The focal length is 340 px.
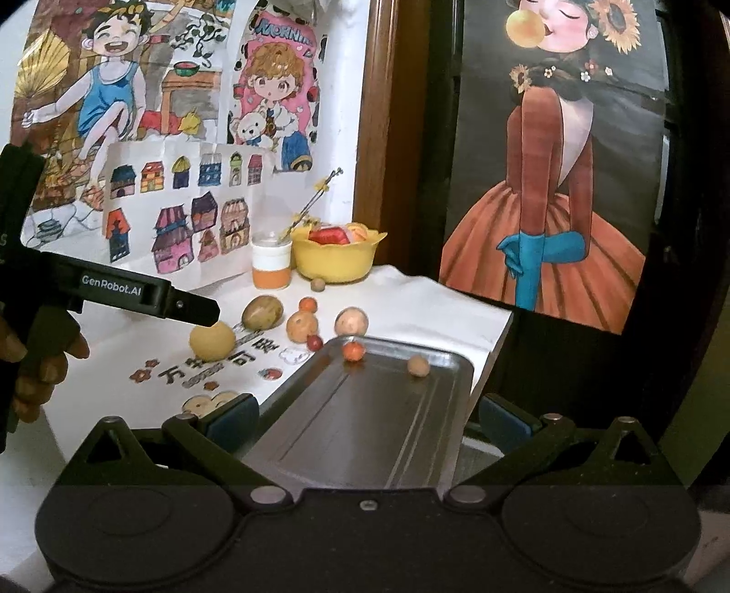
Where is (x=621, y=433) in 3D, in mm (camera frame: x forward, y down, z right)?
(67, 31, 65)

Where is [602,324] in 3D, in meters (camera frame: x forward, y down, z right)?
(0.820, 0.026, 0.676)

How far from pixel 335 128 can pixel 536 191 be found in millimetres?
552

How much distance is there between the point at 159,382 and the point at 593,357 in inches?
41.94

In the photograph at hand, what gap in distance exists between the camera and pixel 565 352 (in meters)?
0.903

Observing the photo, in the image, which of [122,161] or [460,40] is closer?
[122,161]

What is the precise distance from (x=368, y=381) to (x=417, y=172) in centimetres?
70.9

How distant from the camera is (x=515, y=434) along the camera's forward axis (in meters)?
0.095

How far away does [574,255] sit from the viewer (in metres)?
0.800

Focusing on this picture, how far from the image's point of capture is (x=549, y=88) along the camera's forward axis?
664 mm

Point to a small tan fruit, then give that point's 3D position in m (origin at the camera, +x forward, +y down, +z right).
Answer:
(418, 366), at (0.423, 0.065, 0.063)

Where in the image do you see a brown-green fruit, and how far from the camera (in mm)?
(261,311), 496 mm

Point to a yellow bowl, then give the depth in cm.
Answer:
[335,257], 66.5 cm

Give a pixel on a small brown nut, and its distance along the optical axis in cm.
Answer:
(318, 284), 67.3 cm

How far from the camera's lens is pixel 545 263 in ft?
2.781

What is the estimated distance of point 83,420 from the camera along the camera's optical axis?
276 millimetres

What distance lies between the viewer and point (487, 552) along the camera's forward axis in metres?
0.040

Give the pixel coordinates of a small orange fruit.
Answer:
[353, 351]

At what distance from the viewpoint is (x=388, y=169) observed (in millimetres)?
778

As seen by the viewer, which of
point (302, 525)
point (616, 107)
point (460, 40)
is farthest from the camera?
point (460, 40)

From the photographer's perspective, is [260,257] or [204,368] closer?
[204,368]

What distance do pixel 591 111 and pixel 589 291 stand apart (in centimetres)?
49.9

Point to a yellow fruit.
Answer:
(211, 340)
